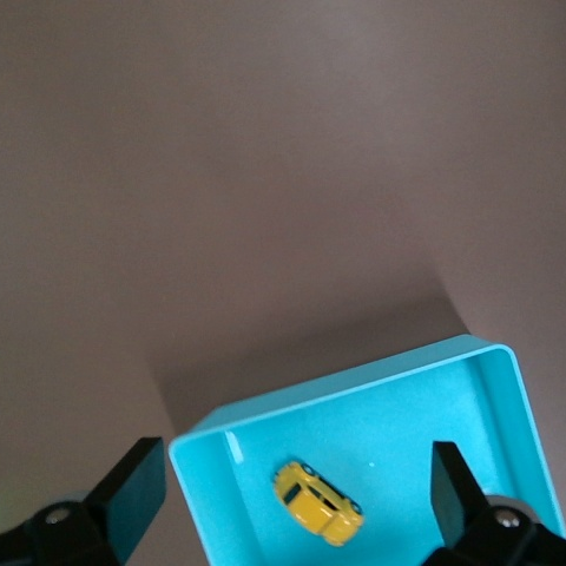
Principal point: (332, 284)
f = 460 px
Give the position of the yellow beetle car in the camera frame (x right, y up, z forward), in mm. (-7, -240, 478)
